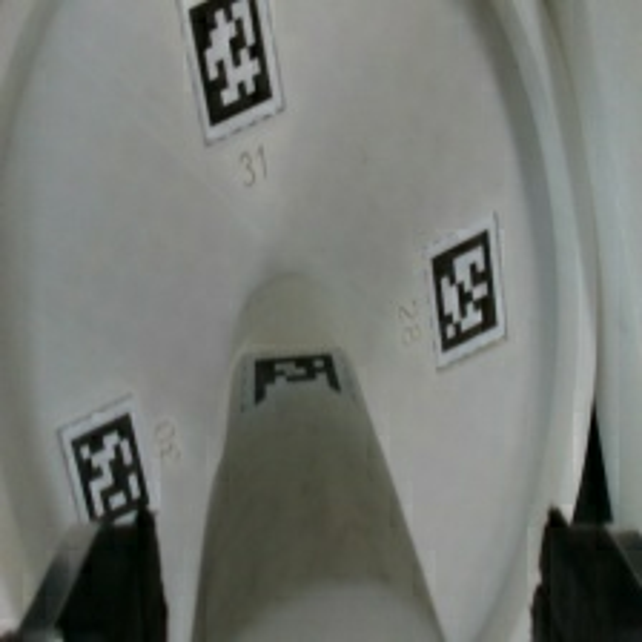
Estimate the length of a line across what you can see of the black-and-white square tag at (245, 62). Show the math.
Actual size: about 2.5 cm
Edge pixels: (194, 71), (276, 58)
Size in pixels = sqrt((276 - 194)^2 + (71 - 58)^2) = 83 px
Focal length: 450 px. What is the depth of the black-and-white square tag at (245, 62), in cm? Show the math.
Depth = focal length * actual size / size in pixels = 450 * 2.5 / 83 = 13.6 cm
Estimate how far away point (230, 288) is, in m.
0.148
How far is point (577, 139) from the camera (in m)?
0.141
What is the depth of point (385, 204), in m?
0.149
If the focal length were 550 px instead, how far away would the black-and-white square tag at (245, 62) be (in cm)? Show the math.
Depth = focal length * actual size / size in pixels = 550 * 2.5 / 83 = 16.6 cm
